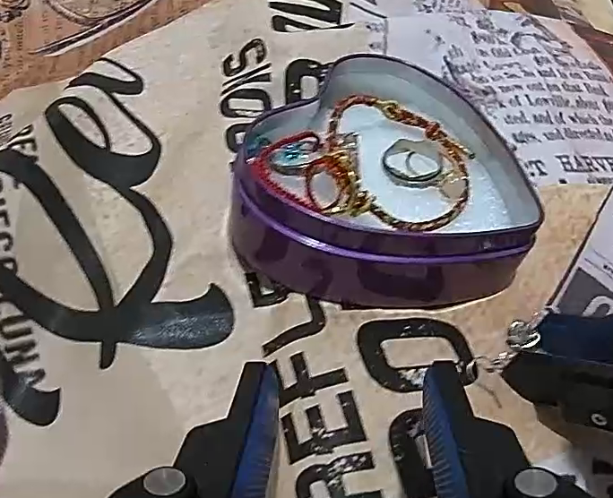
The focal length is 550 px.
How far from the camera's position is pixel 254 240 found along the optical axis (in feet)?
0.569

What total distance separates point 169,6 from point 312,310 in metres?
0.281

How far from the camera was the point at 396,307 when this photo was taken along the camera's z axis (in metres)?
0.176

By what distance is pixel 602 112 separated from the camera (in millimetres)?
257

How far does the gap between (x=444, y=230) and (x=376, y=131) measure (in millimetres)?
48

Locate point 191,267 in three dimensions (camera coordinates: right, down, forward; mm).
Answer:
(-39, 6, 186)

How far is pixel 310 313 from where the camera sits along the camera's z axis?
171 millimetres

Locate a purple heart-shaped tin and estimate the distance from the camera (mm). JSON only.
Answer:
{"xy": [388, 255], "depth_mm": 160}

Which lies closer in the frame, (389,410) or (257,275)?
(389,410)

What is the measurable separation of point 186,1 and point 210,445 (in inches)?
13.40

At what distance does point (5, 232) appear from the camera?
0.181m

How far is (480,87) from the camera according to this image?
0.837ft

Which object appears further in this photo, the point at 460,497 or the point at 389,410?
the point at 389,410

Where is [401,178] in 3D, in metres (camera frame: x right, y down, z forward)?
(0.032, -0.024, 0.185)

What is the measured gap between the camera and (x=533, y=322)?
18.0cm

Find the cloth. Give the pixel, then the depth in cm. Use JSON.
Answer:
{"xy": [12, 219], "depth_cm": 18.4}

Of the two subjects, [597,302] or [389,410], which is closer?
[389,410]

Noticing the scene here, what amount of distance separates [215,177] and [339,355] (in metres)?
0.087

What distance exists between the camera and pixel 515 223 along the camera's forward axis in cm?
17.1
